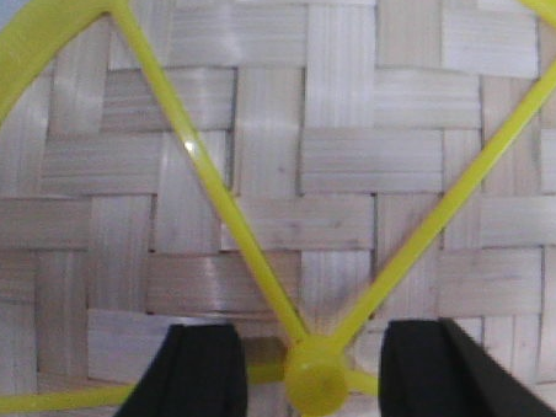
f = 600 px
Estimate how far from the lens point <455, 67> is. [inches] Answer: 5.5
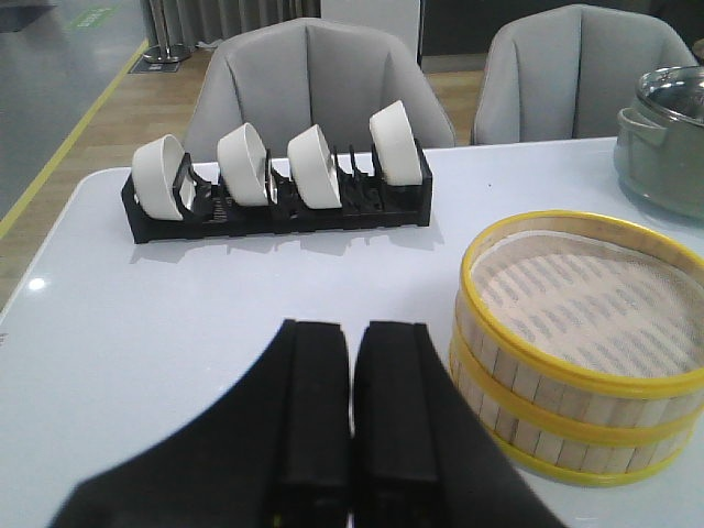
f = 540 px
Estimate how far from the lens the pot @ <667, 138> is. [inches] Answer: 27.4
